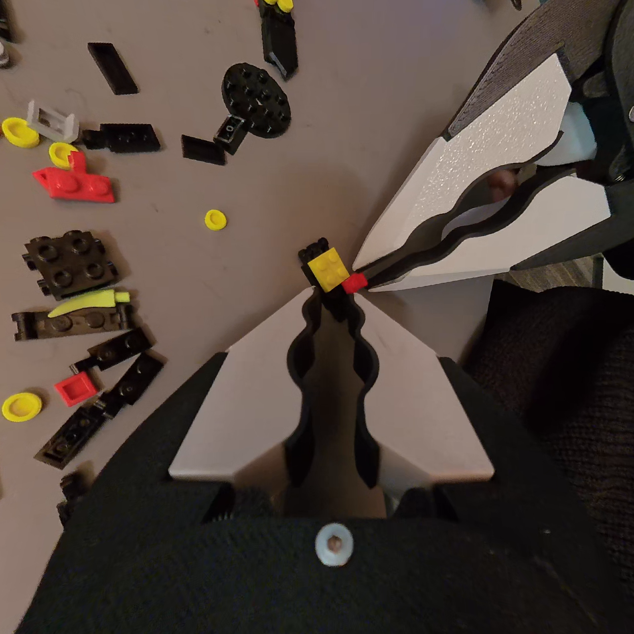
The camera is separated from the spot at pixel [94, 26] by 4.8 inches.
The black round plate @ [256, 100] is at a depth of 5.9 inches.
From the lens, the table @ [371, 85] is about 7.9 inches away.
